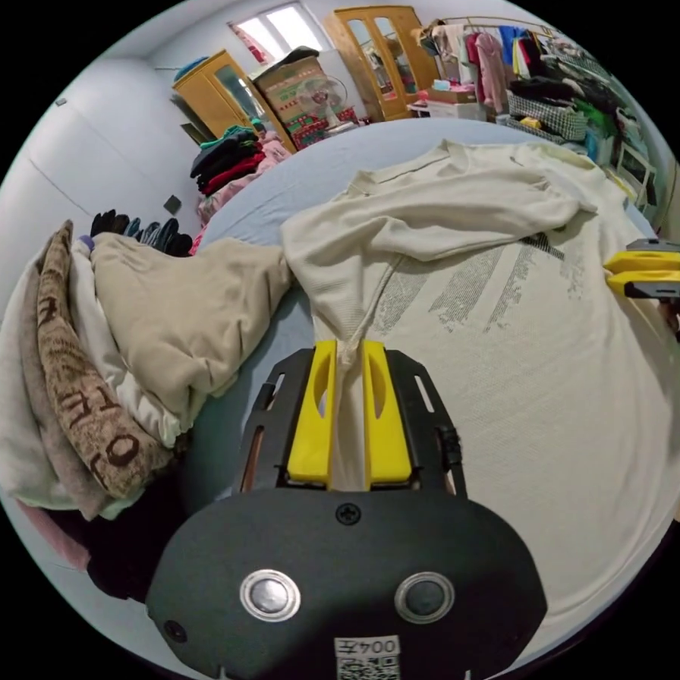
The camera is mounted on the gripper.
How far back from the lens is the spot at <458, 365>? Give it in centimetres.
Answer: 18.0
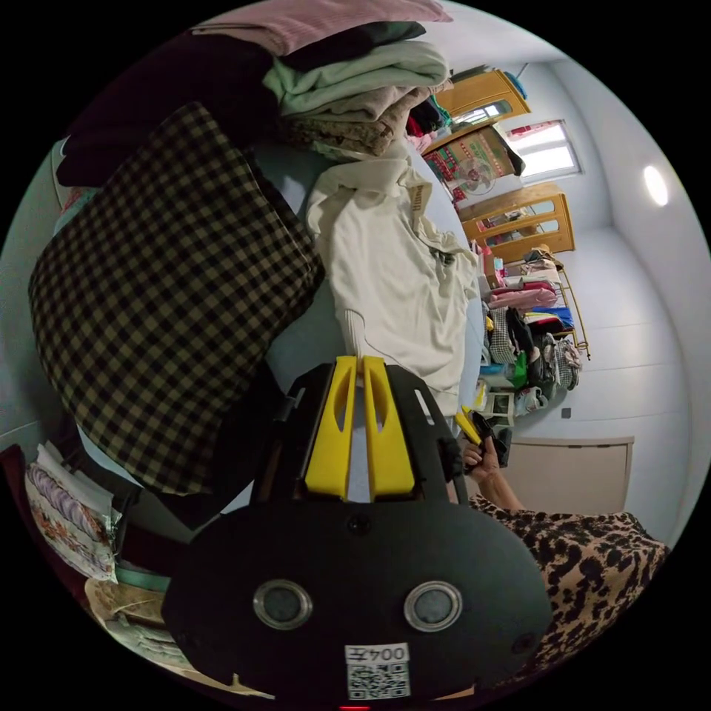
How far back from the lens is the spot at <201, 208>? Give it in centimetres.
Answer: 12.5
